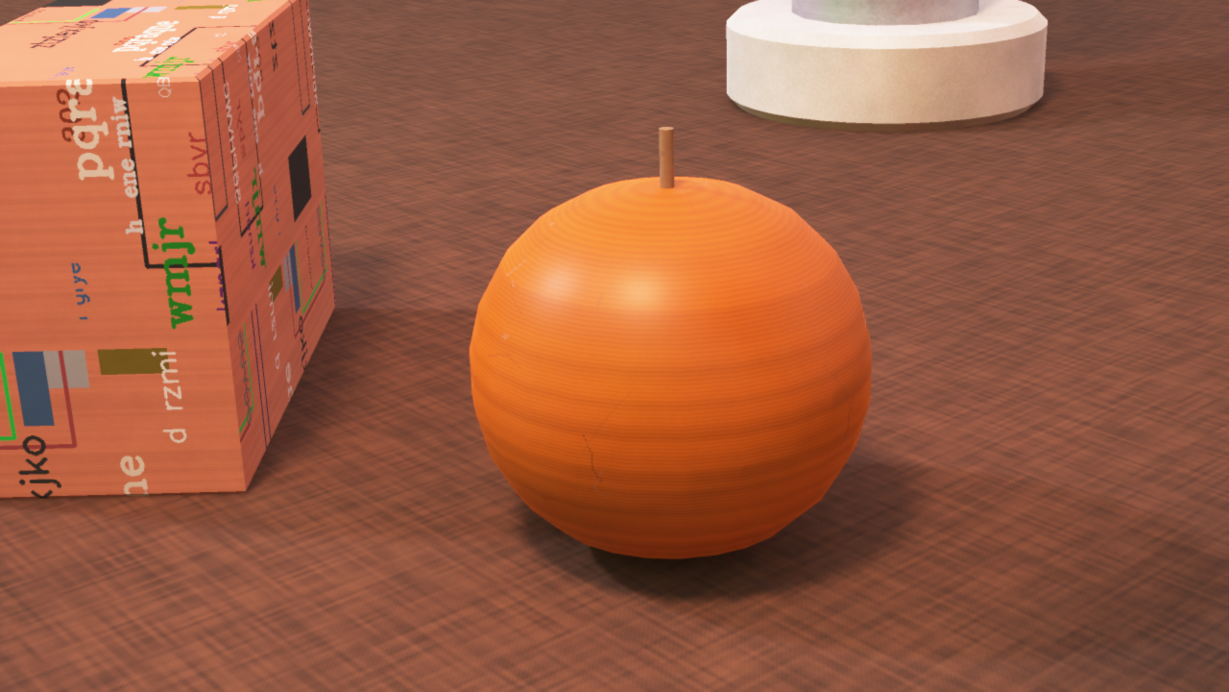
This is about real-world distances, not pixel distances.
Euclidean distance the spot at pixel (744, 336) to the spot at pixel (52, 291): 13.6 cm
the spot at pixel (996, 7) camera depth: 64.2 cm
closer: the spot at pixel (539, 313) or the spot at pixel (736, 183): the spot at pixel (539, 313)
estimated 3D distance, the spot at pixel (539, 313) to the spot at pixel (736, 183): 28.1 cm
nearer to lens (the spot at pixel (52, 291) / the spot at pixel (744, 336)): the spot at pixel (744, 336)
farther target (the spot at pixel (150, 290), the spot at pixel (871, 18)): the spot at pixel (871, 18)
